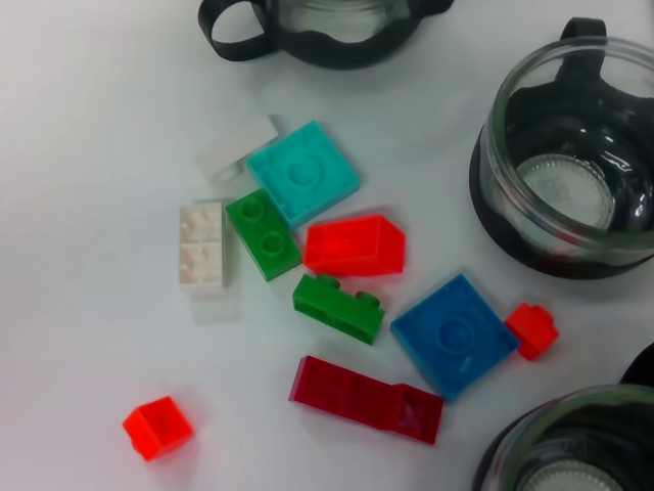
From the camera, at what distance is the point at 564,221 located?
188mm

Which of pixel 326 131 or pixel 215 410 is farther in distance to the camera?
pixel 326 131

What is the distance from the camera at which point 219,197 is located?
23.9cm

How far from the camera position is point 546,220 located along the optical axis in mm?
190

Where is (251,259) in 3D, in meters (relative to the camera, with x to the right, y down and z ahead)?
(-0.030, 0.004, 0.229)

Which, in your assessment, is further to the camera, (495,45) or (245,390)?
(495,45)

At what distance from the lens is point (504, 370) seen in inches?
8.45

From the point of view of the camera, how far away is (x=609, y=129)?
23.0 centimetres

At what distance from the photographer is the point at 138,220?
23.6 cm

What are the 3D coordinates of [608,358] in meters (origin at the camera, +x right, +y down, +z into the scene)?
(0.095, 0.038, 0.216)

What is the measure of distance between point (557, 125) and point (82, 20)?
7.97 inches

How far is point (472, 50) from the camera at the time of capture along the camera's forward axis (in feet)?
0.862

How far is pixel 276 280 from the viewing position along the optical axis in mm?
227

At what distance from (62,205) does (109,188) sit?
1.8 centimetres

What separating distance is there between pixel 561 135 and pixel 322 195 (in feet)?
0.308

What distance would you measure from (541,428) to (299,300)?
0.281 feet
